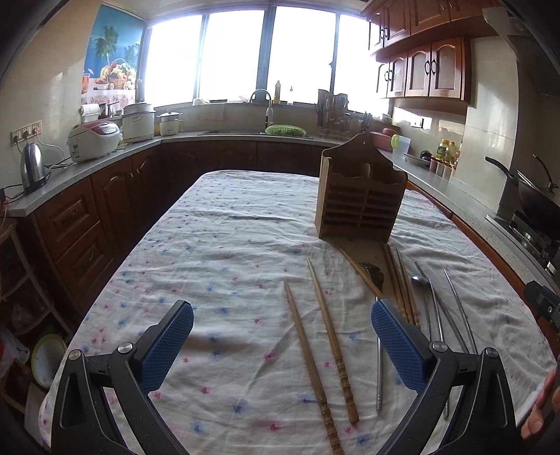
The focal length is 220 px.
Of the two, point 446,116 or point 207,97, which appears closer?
point 446,116

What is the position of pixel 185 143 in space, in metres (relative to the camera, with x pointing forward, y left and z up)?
(1.251, 0.668, 0.654)

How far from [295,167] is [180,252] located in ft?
3.944

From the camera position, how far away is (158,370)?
0.063m

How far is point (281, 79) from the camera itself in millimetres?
1605

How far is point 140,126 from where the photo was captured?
3.651ft

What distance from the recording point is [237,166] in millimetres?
1359

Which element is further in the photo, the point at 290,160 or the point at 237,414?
the point at 290,160

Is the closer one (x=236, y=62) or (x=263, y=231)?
(x=263, y=231)

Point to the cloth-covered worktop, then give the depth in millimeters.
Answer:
[228, 224], 381 millimeters

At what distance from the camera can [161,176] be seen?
132.7cm

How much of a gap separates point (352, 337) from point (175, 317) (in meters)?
0.186

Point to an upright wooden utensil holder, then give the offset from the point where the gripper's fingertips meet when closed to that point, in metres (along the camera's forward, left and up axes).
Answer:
[361,203], offset (0.209, -0.129, 0.095)

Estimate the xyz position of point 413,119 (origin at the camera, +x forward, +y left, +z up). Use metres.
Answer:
(1.395, -1.125, 1.040)

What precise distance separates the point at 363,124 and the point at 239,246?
1682 mm

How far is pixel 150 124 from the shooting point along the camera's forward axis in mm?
1184

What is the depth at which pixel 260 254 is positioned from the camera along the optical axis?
1.034 ft

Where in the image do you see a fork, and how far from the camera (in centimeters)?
[373, 273], 29.5 centimeters

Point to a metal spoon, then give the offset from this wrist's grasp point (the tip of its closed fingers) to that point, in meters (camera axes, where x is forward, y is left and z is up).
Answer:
[421,282], offset (0.148, -0.214, -0.032)

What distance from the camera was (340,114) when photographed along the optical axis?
1.466 m

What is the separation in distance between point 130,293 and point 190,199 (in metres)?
0.300
